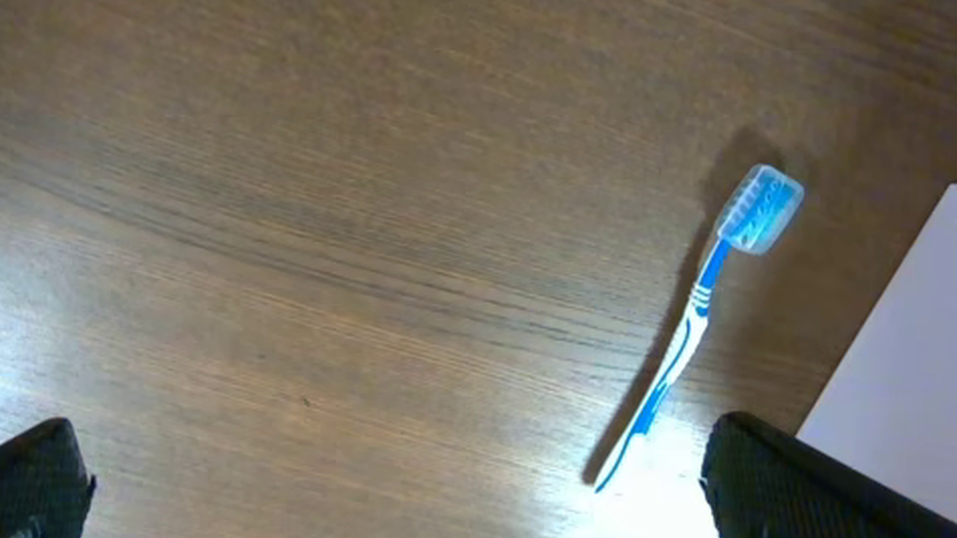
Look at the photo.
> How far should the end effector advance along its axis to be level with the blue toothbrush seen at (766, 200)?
0.182 m.
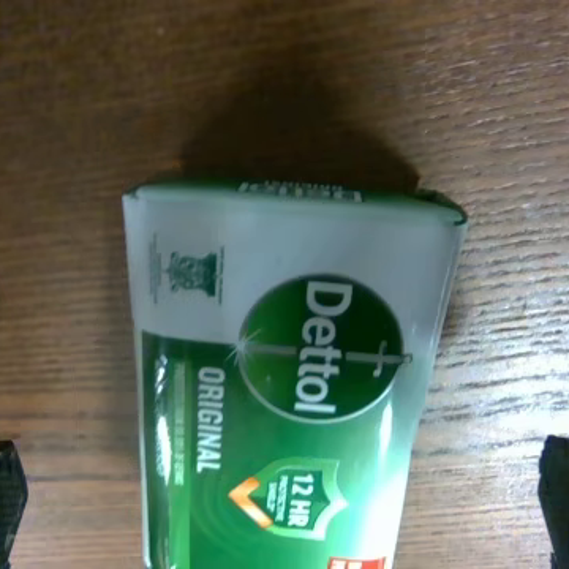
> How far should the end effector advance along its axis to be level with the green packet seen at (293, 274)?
0.005 m.
